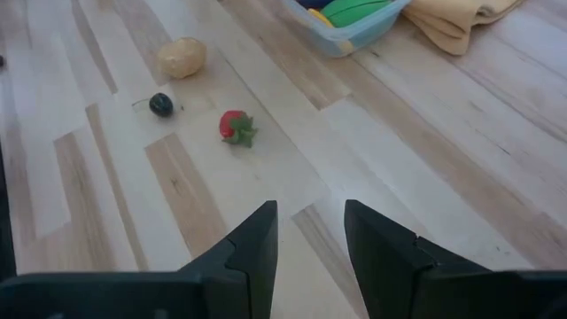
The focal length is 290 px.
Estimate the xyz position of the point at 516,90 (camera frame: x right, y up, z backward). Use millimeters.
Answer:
(241, 74, -295)

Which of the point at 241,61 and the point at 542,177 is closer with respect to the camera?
the point at 542,177

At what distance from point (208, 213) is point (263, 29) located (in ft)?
0.837

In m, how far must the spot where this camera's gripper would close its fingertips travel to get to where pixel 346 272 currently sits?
0.145

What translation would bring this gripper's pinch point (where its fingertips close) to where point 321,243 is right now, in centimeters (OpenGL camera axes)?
(2.0, -5.0, -13.3)

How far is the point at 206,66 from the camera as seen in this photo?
35.9cm

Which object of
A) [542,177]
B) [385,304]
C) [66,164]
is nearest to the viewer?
[385,304]

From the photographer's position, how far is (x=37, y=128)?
337 millimetres

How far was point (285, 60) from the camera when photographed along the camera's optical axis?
34.9cm

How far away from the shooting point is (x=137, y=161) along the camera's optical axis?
30.1cm

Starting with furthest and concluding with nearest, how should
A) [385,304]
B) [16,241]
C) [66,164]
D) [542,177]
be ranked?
1. [66,164]
2. [16,241]
3. [542,177]
4. [385,304]

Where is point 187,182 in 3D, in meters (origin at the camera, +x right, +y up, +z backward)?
(-0.095, -0.021, -0.283)

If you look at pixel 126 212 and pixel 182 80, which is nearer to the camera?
pixel 126 212

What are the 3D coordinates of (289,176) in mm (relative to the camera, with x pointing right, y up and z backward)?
(4, -14, -275)

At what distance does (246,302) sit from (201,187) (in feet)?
0.767

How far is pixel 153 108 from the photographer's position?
0.312 m

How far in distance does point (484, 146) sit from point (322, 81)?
0.174 metres

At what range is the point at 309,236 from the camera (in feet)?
0.808

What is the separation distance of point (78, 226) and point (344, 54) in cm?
33.0

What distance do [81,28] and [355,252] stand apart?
0.519 metres

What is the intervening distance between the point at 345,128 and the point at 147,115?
0.732 ft

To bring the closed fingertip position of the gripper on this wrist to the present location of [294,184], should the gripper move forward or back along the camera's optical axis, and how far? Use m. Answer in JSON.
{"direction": "forward", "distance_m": 0.161}

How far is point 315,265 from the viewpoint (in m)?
0.234

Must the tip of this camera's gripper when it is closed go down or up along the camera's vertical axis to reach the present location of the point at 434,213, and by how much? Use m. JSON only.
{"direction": "down", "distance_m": 0.026}

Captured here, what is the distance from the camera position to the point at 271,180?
0.275 m

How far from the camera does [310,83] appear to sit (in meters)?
0.328
